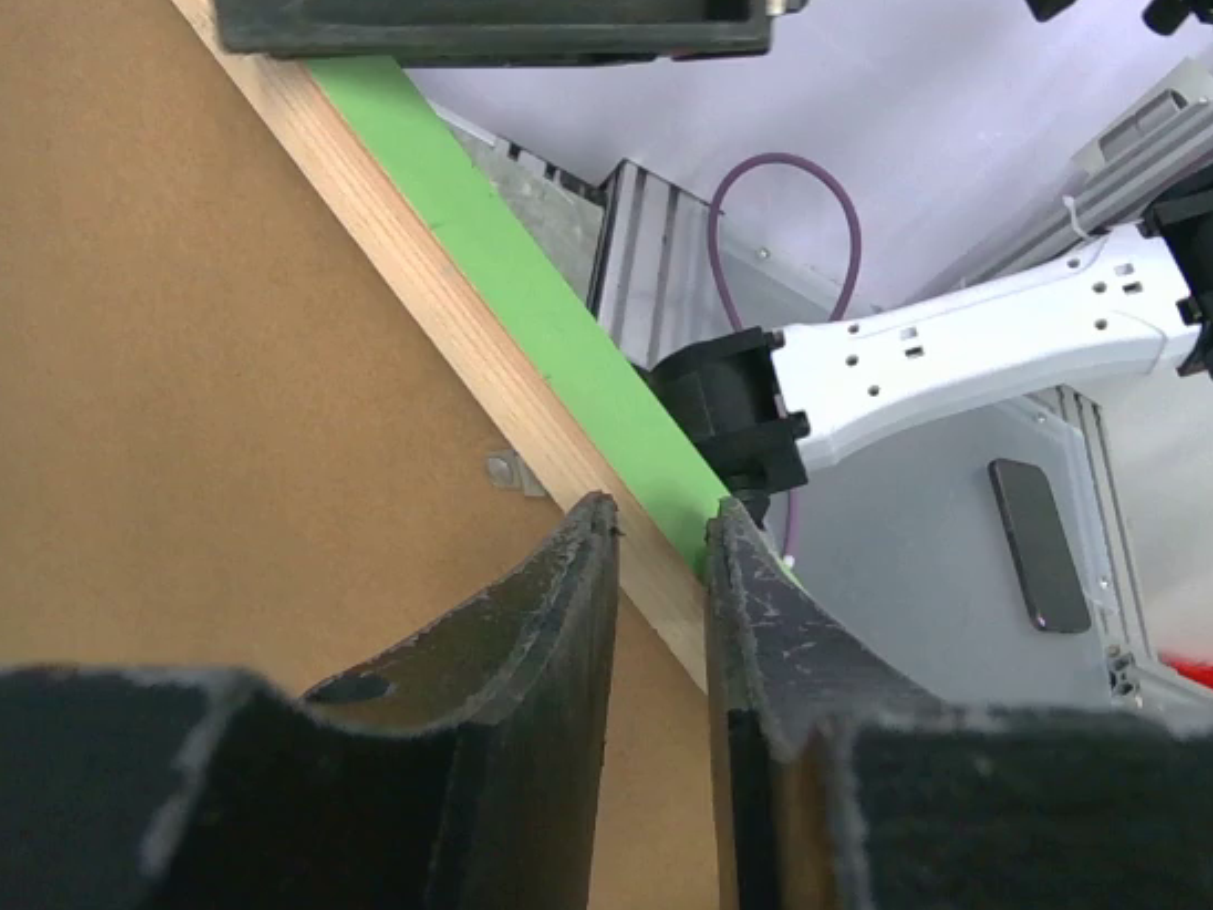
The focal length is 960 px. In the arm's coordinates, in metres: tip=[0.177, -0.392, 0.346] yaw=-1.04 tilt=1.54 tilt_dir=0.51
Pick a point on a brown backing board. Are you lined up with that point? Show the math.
Brown backing board: pixel (151, 430)
Spot straight below the gripper: (645, 526)
Gap right in the image ≈ -0.074 m
Gap up in the image ≈ 0.055 m
Image right, in the arm's axes = (cos(yaw), sin(yaw)) = (cos(-1.04), sin(-1.04)) = (0.506, -0.862)
Image up, in the arm's axes = (-sin(yaw), cos(yaw)) = (0.862, 0.506)
Move = gap right × image right + gap up × image up = -0.074 × (0.506, -0.862) + 0.055 × (0.862, 0.506) = (0.010, 0.092) m
New position = tip + move = (0.177, -0.392) + (0.010, 0.092) = (0.187, -0.300) m
Length of the move = √(0.010² + 0.092²) = 0.093 m
Lined up (within 0.02 m)? 0.093 ≥ 0.02, so no
